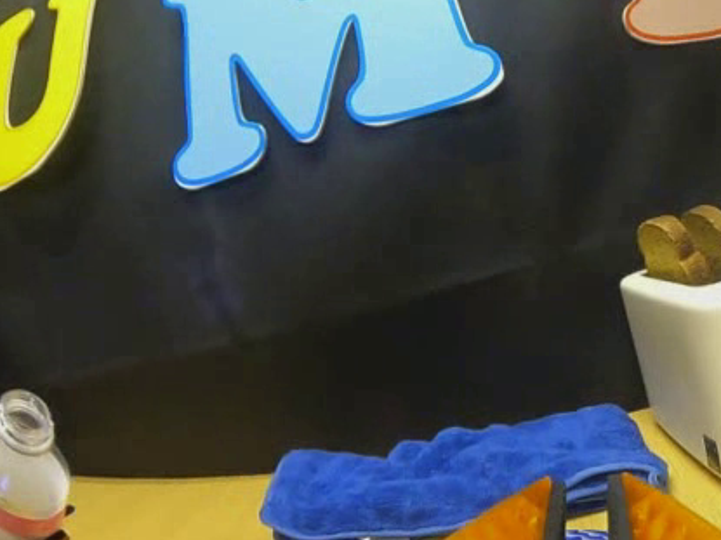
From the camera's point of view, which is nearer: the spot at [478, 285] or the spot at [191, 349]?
The spot at [478, 285].
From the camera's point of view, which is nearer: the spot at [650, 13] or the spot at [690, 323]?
The spot at [690, 323].
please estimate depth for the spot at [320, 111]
Roughly 0.516 m.
